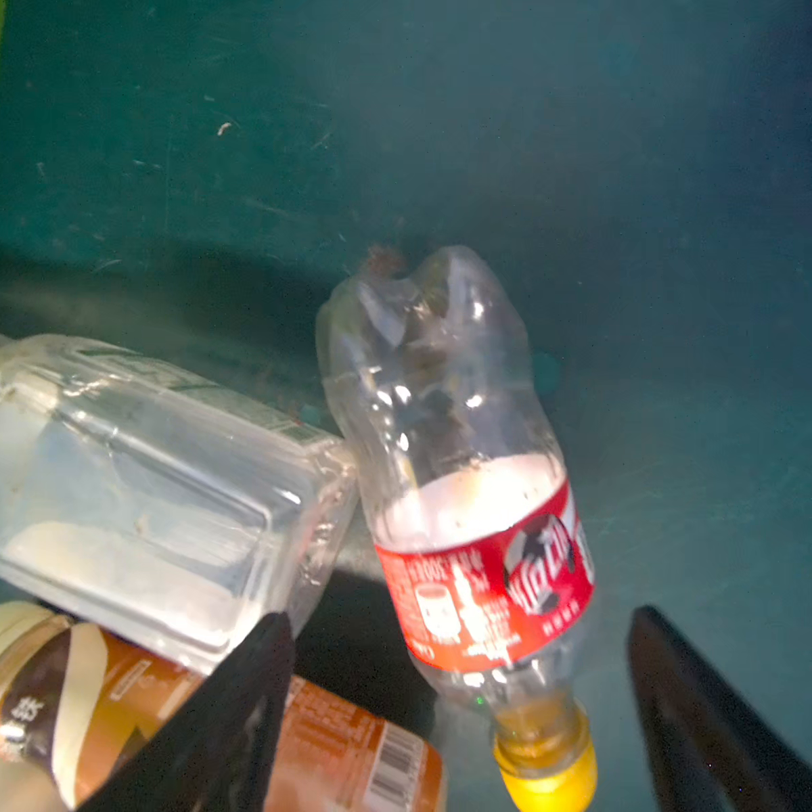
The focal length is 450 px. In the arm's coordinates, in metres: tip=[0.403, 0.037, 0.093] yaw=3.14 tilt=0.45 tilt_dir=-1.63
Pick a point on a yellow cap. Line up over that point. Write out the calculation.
Yellow cap: at (553, 784)
Spot straight below the gripper: (442, 588)
Offset right in the picture ≈ 0.029 m
Offset up in the picture ≈ -0.053 m
Picture right, in the arm's axes = (cos(yaw), sin(yaw)) = (cos(3.14), sin(3.14)) = (-1.000, 0.002)
Picture up, in the arm's axes = (-sin(yaw), cos(yaw)) = (-0.002, -1.000)
Move = offset right × picture right + offset up × picture up = 0.029 × (-1.000, 0.002) + (-0.053) × (-0.002, -1.000) = (-0.029, 0.053) m
New position = tip + move = (0.403, 0.037) + (-0.029, 0.053) = (0.374, 0.090) m
Length of the move = √((-0.029)² + 0.053²) = 0.060 m
Lined up already (within 0.02 m)? 0.060 ≥ 0.02, so no
